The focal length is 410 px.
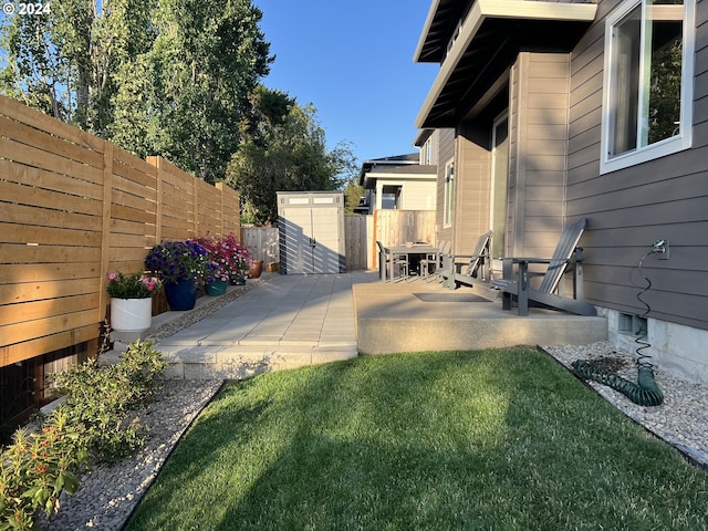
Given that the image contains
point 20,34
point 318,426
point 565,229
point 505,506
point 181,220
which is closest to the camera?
point 505,506

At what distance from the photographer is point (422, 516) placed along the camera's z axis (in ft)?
5.31

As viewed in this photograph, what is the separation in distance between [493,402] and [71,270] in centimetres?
316

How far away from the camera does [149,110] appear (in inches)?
357

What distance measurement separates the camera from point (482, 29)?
412cm

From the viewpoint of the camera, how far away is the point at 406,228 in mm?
12086

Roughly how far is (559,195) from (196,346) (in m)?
3.84

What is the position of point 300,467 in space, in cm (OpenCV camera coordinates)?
(-26, 98, 199)

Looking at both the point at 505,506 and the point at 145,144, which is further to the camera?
the point at 145,144

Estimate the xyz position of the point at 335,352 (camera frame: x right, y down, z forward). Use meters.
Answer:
(-0.15, 0.73, 3.43)

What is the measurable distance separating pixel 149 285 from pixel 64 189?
1.09m

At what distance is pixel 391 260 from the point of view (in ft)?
24.0

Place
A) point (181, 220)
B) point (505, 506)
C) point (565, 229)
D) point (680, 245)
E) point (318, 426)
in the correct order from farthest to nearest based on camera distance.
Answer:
point (181, 220)
point (565, 229)
point (680, 245)
point (318, 426)
point (505, 506)

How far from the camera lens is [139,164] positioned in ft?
14.2

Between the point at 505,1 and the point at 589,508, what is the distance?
3.98 m

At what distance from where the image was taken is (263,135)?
18.9 meters

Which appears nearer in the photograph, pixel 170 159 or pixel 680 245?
pixel 680 245

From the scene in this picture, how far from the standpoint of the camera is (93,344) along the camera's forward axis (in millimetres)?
3412

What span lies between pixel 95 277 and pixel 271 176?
1416cm

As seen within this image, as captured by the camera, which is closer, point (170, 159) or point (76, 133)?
point (76, 133)

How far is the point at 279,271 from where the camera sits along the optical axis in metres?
11.7

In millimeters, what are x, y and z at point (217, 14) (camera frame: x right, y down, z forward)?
(-3294, -6040, 9859)

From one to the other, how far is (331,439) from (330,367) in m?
1.04
